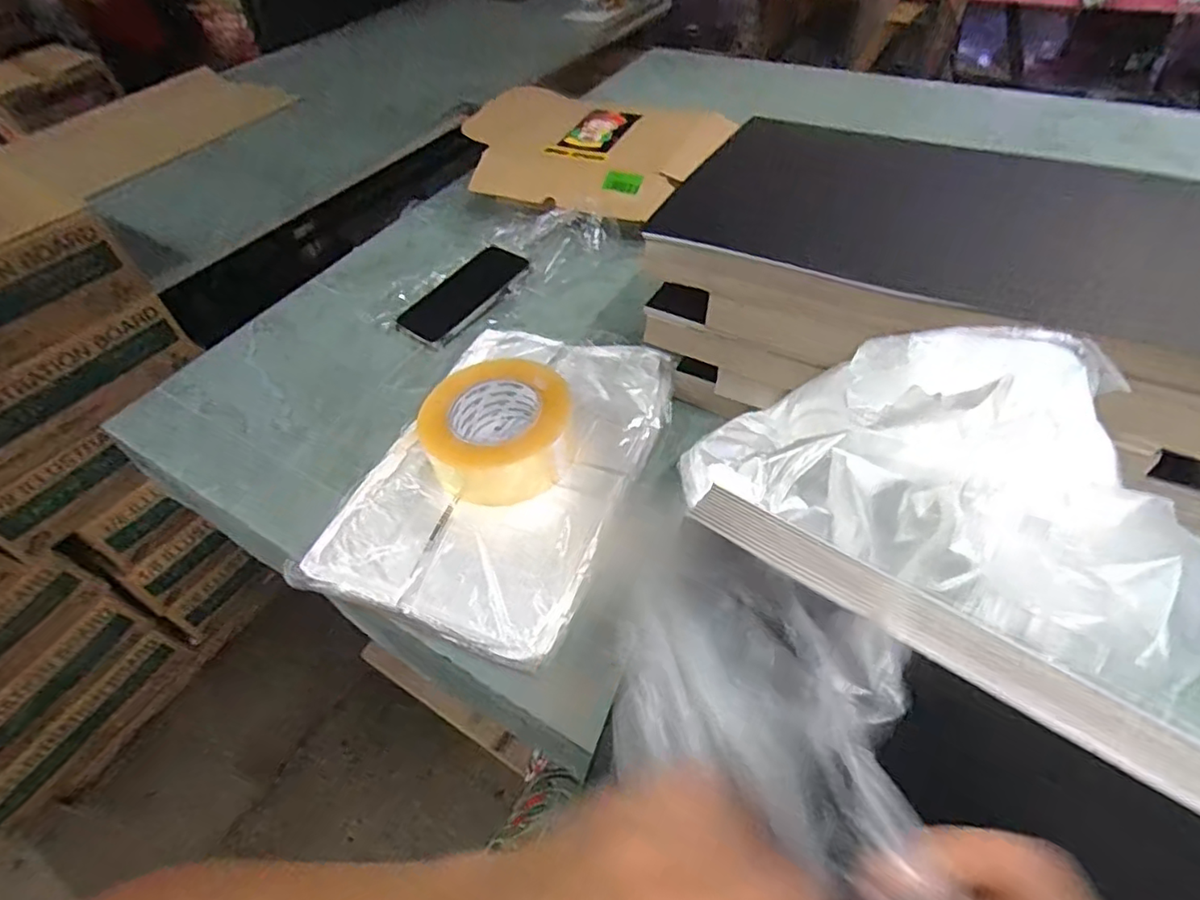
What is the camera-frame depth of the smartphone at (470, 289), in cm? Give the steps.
Edge pixels: (412, 336), (517, 254)
Actual span across the view: about 15.7 cm
Span in pixels = sqrt((517 - 412)^2 + (336 - 254)^2) = 133 px
Focal length: about 610 px
Depth = focal length * actual span / span in pixels = 610 * 15.7 / 133 = 72.0 cm
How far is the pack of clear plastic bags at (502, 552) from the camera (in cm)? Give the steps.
Edge pixels: (640, 347), (485, 657)
Actual span across the view: about 30.9 cm
Span in pixels = sqrt((640 - 485)^2 + (657 - 347)^2) = 347 px
Depth = focal length * actual span / span in pixels = 610 * 30.9 / 347 = 54.3 cm
